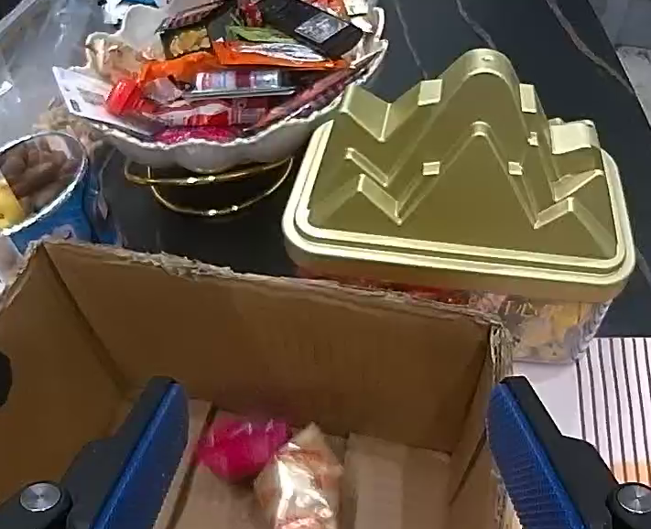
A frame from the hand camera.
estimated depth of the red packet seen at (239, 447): 30.9 centimeters
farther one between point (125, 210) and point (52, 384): point (125, 210)
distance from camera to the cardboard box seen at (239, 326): 26.6 centimeters
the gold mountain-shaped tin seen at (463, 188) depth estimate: 28.6 centimeters
